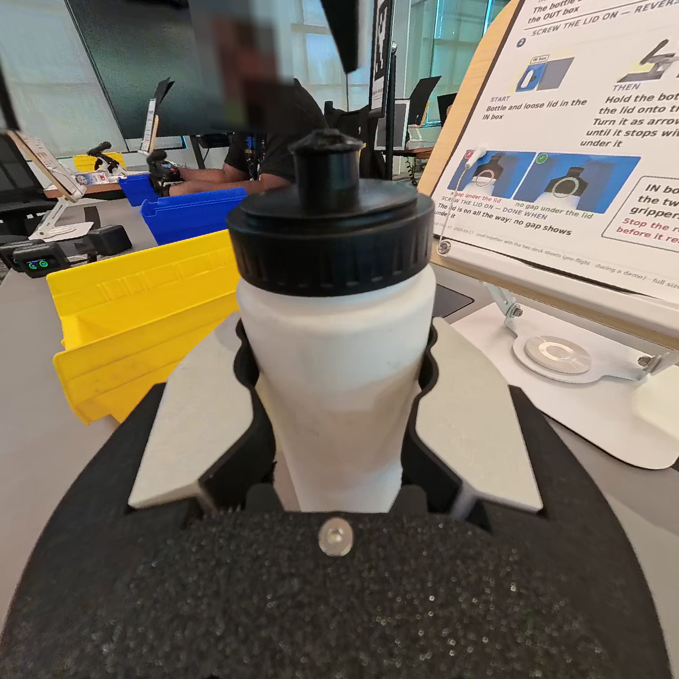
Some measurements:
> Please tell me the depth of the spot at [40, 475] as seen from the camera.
0.243 meters
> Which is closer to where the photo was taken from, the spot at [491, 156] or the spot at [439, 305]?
the spot at [491, 156]
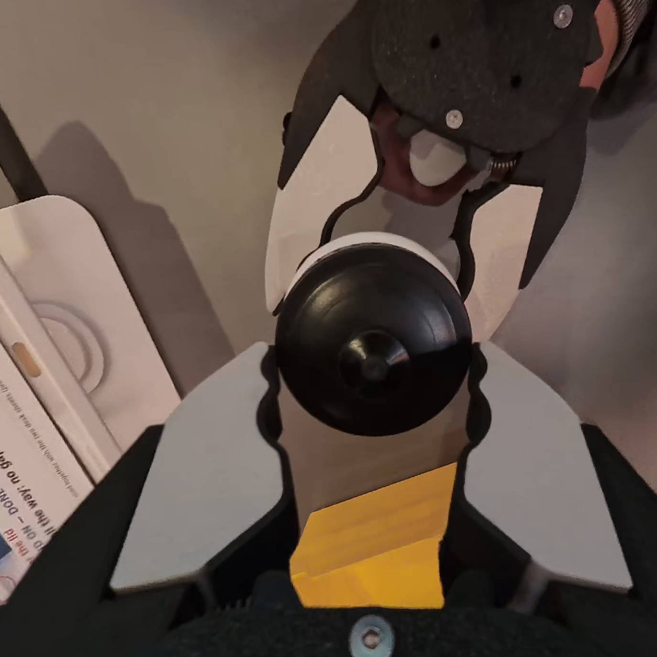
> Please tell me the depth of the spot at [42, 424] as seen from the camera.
0.229 meters
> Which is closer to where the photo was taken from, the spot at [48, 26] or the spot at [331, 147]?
the spot at [331, 147]
